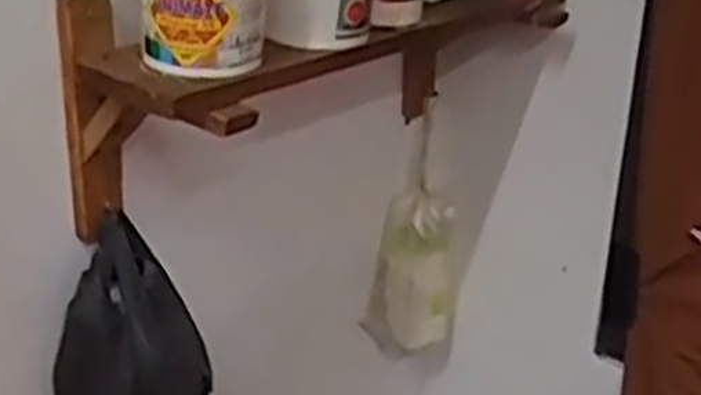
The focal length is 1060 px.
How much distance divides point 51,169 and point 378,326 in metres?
0.628

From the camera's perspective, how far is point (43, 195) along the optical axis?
1042mm

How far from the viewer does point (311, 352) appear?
1.625 metres

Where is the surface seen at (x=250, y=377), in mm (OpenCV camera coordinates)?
(-156, 280, 1651)

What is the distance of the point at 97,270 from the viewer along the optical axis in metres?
1.046

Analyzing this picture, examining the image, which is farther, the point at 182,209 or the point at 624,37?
the point at 182,209

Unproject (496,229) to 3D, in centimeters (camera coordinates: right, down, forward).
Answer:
(20.0, 4.5, 146.6)

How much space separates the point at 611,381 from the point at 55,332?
2.390ft

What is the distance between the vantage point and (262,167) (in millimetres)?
1541

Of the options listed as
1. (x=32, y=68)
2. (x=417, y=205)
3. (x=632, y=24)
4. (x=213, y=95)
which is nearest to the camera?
(x=213, y=95)

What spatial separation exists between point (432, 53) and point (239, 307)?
1.733 feet

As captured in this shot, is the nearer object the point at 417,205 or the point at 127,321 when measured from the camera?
the point at 127,321

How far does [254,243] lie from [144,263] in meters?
0.545

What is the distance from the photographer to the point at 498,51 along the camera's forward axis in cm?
131.8

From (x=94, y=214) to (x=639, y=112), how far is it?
0.650 meters

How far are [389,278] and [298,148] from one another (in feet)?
0.736

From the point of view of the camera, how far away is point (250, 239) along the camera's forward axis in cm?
159.9

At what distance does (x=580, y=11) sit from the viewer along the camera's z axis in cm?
124.7

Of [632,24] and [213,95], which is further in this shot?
[632,24]

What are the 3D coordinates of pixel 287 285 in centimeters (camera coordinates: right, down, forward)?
(-9.6, 13.3, 162.0)

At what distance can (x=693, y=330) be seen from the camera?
129.6cm

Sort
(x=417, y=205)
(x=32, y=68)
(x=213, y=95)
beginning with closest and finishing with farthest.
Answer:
(x=213, y=95)
(x=32, y=68)
(x=417, y=205)

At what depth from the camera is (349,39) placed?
3.303 feet
